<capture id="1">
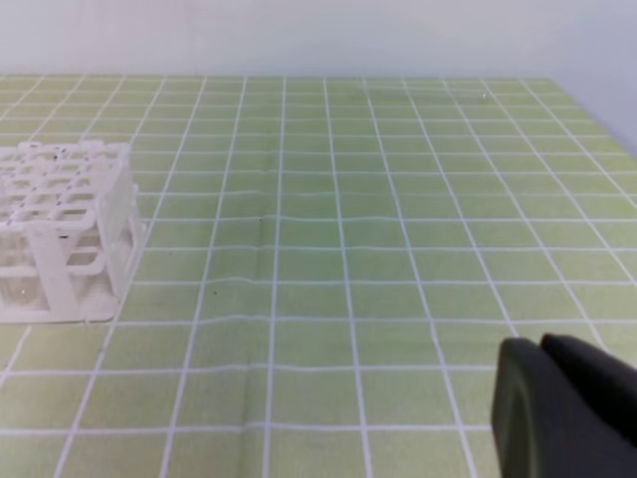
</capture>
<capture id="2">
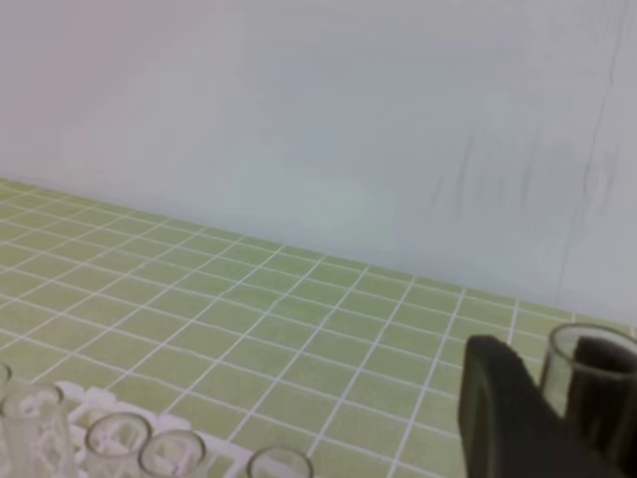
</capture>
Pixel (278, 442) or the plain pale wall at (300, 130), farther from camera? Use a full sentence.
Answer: From the camera's viewpoint, the farther of pixel (278, 442) and the plain pale wall at (300, 130) is the plain pale wall at (300, 130).
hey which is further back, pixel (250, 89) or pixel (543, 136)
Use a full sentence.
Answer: Of pixel (250, 89) and pixel (543, 136), the camera is farther from pixel (250, 89).
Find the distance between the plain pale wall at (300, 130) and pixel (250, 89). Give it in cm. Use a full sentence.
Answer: The plain pale wall at (300, 130) and pixel (250, 89) are 6.4 cm apart.
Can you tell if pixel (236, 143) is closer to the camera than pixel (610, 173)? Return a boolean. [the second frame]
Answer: false
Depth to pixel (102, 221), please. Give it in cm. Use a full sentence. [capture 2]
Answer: Relative to the camera, pixel (102, 221) sits at a depth of 66.4 cm.
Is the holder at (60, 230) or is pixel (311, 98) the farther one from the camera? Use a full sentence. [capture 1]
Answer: Out of the holder at (60, 230) and pixel (311, 98), the one further from the camera is pixel (311, 98).
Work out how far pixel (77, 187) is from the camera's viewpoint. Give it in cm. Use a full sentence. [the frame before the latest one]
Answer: The depth at pixel (77, 187) is 35.0 cm.
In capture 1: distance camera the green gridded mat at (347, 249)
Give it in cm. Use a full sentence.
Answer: From where the picture was taken, the green gridded mat at (347, 249) is about 42.4 cm away.
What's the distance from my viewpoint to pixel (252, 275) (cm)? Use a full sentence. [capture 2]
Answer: From the lens, pixel (252, 275) is about 57.1 cm away.
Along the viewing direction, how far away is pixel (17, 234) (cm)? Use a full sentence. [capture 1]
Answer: The depth at pixel (17, 234) is 32.2 cm.
